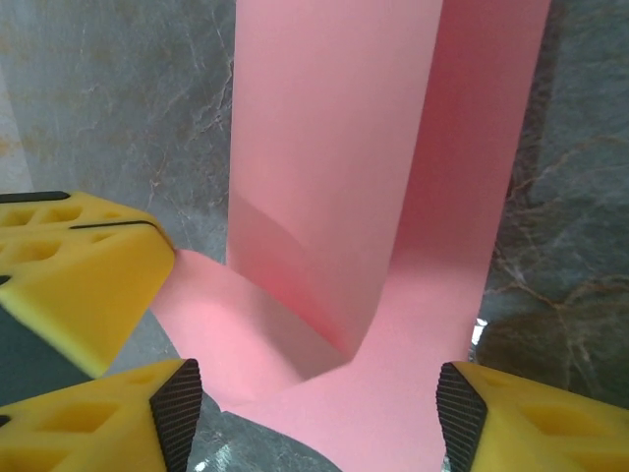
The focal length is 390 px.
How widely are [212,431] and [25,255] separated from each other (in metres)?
0.186

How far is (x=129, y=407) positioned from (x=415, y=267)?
72mm

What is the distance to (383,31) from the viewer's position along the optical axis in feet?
0.304

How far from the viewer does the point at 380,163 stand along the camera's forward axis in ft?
0.335

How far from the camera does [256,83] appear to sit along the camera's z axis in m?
0.131

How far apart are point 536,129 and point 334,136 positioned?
53mm

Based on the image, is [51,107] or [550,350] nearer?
[550,350]

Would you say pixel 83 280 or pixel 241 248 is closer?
pixel 83 280

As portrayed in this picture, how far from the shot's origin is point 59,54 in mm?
296

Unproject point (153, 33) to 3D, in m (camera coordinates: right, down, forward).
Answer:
(-0.077, -0.092, 0.177)

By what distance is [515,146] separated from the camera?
78mm

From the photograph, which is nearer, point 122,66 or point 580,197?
point 580,197

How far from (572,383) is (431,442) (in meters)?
0.048

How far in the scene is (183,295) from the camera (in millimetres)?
132

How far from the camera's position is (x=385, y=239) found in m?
0.107

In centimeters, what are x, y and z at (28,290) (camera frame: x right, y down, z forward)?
(-6.4, 1.3, 8.3)

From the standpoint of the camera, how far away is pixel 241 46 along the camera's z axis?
13.2 cm

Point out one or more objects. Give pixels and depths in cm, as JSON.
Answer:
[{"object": "paper", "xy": [335, 147], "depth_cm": 11.2}]
